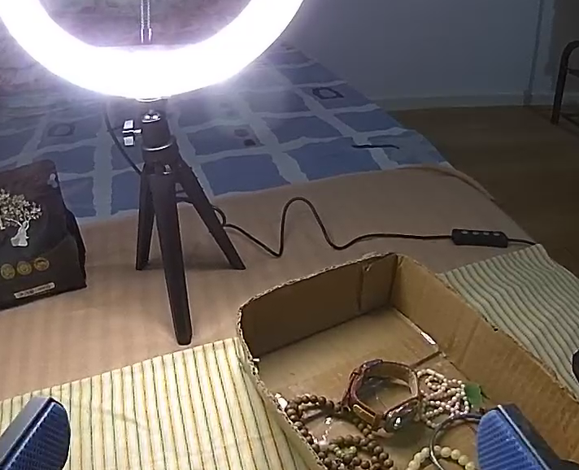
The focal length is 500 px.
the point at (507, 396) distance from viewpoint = 35 cm
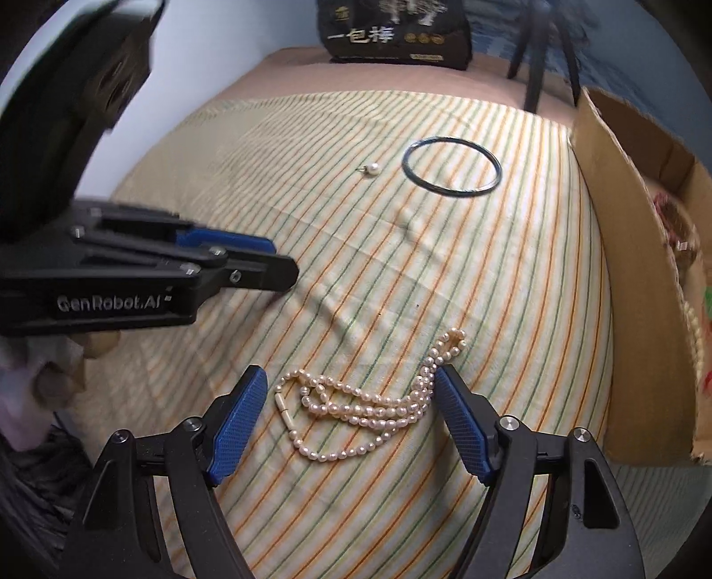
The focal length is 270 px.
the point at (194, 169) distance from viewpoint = 24 cm
